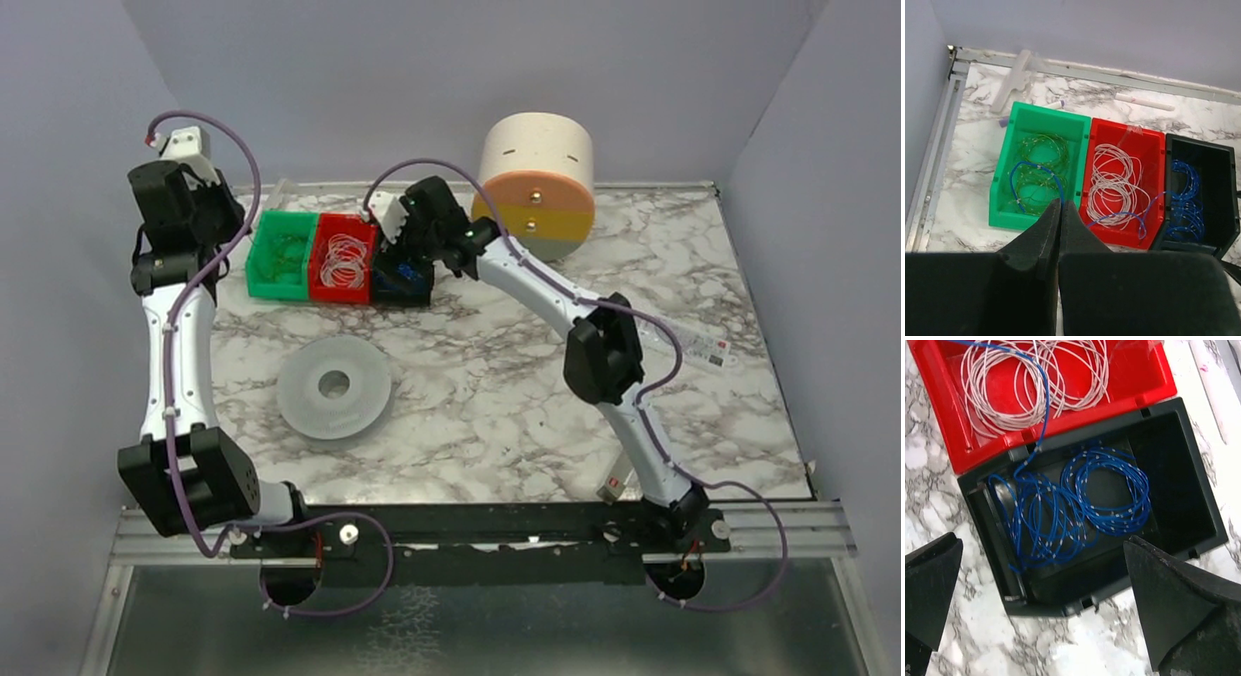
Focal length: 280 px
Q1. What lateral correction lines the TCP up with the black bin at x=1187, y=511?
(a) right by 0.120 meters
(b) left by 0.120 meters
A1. (a) right by 0.120 meters

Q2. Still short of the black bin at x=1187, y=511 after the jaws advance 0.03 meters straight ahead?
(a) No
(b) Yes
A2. (b) Yes

